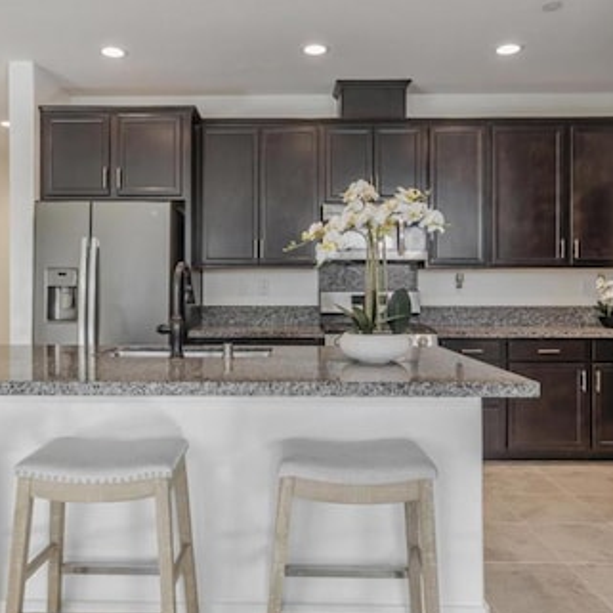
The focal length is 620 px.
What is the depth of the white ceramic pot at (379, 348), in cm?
200.4
